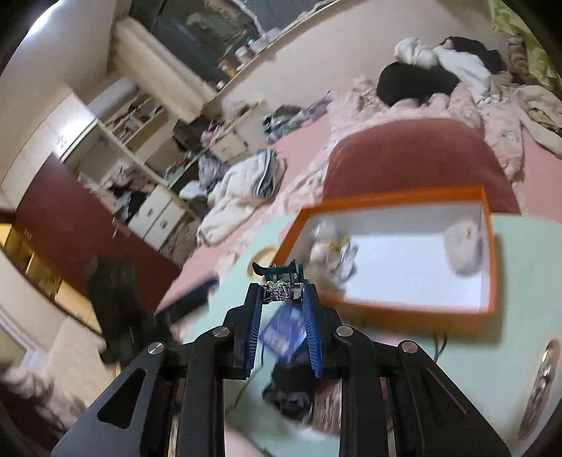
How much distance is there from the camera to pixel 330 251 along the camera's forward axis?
0.883ft

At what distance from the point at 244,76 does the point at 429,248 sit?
1660mm

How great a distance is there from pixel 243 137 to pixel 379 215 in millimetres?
1335

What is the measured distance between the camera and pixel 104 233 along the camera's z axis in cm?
122.6

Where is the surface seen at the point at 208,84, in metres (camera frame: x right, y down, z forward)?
(-0.636, -1.308, 1.469)

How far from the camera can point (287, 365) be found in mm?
178

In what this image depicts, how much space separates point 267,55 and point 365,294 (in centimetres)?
151.4

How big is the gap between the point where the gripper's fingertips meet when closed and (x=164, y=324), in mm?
96

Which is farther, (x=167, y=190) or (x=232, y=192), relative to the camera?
(x=167, y=190)

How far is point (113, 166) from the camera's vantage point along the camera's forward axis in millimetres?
1624

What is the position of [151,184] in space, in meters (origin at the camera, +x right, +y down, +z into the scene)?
(-1.248, -0.482, 1.770)

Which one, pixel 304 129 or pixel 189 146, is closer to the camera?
pixel 304 129

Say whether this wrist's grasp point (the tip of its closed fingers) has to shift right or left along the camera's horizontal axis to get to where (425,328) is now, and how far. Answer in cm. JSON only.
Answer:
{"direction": "right", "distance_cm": 12.5}

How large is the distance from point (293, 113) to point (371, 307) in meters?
1.487

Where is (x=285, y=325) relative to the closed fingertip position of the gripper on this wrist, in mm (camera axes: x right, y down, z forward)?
(4, 71, 111)

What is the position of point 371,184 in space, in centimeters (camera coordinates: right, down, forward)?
(13.4, -7.5, 29.2)

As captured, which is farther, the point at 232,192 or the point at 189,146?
the point at 189,146

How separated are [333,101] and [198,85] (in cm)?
117.0

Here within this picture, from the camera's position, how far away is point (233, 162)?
5.084ft

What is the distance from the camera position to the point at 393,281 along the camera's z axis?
0.700 ft

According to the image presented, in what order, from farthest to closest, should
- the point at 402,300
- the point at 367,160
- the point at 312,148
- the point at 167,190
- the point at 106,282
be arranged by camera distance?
1. the point at 167,190
2. the point at 312,148
3. the point at 367,160
4. the point at 402,300
5. the point at 106,282

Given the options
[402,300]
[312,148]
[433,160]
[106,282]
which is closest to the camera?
[106,282]

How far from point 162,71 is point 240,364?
214.0 centimetres

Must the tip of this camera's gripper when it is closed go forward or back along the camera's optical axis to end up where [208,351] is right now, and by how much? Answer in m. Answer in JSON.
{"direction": "back", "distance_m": 0.062}

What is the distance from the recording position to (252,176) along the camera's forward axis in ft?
3.051

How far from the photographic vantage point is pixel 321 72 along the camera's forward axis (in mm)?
1032

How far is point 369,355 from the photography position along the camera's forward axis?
0.063 m
